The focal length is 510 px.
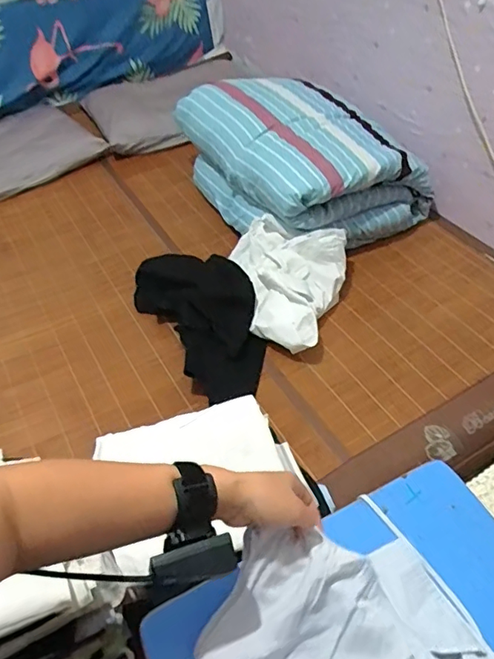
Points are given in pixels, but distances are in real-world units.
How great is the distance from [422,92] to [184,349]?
960mm

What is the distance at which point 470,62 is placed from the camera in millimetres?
1250

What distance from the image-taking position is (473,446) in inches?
40.46

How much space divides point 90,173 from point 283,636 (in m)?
1.633

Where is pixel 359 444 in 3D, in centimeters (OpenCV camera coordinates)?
(22.8, 23.3, 103.2)

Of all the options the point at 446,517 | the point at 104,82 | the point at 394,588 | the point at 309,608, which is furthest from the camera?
the point at 104,82

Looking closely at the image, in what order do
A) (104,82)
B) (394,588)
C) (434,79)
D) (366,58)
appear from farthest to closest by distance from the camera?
(104,82) → (366,58) → (434,79) → (394,588)

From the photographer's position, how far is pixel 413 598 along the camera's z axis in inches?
19.81

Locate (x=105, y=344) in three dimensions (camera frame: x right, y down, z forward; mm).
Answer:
(-353, 38, 1267)

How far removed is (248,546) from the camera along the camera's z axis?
1.651 ft

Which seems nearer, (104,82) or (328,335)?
(328,335)

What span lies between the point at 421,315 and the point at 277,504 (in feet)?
3.128

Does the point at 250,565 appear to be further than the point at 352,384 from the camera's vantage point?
No

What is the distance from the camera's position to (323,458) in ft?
3.314

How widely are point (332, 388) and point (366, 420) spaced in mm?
106

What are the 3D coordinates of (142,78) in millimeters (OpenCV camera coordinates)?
(-445, -1073, 2170)

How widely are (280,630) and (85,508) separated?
21.7 cm

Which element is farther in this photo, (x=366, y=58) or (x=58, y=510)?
(x=366, y=58)

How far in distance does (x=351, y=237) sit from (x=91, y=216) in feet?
2.760

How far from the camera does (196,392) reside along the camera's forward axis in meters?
1.130

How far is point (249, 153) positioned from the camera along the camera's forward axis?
1.352 m

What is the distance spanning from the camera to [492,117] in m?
1.277

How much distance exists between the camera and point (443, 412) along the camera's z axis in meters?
1.081
